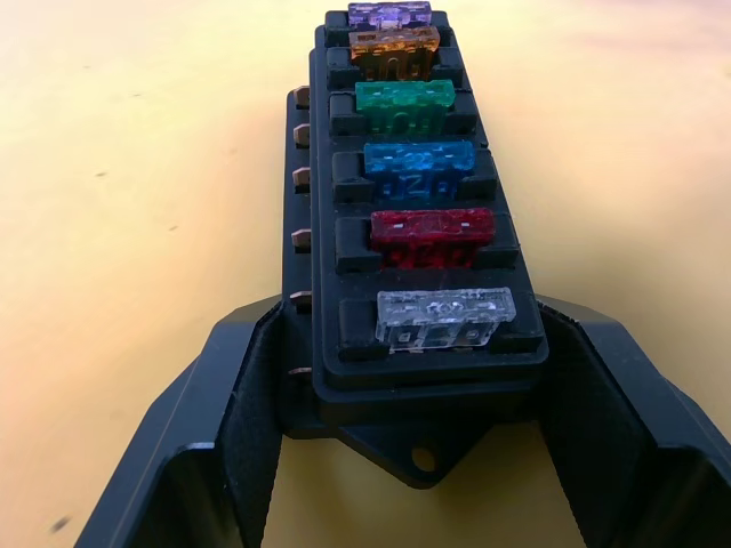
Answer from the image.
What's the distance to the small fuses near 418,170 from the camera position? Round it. 9 centimeters
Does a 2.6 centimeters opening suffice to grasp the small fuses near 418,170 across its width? yes
